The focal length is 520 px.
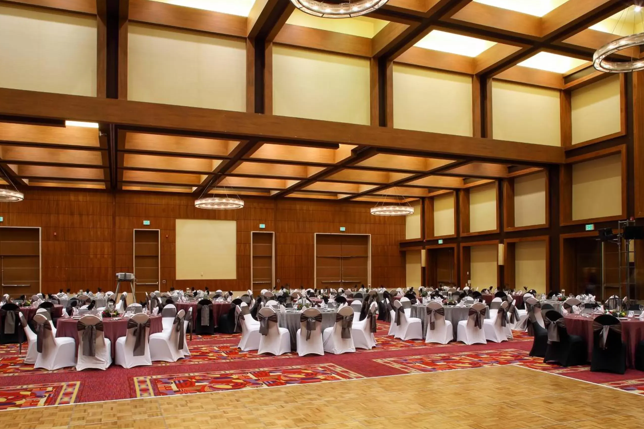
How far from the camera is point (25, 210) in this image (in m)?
19.7

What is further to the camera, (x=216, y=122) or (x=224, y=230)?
(x=224, y=230)

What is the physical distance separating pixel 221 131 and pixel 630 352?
8.75 m

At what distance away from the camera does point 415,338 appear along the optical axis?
38.3 ft

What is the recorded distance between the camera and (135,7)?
10910mm

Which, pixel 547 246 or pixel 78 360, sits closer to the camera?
pixel 78 360

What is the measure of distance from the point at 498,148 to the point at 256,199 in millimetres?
11429

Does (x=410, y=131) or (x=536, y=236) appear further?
(x=536, y=236)

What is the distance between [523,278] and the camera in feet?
59.6

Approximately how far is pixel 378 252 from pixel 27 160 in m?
15.8

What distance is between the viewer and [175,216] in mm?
21452

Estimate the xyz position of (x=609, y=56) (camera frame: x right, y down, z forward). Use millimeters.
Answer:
(7300, -4014, 13214)

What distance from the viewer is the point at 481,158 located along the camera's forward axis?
14.3 metres

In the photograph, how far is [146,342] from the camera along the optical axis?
8.60 m

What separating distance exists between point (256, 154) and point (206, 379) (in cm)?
801

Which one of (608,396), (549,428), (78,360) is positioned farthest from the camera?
(78,360)

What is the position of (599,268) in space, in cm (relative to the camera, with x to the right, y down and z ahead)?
(826, 160, 1542)

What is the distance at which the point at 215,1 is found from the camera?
11633 mm

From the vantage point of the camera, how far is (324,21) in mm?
12665

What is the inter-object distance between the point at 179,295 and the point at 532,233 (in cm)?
1143

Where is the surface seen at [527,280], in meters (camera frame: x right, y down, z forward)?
(7.11, 2.28, 17.93)

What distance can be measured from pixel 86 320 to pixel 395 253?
62.0 feet

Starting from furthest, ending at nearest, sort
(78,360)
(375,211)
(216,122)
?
(375,211) > (216,122) > (78,360)
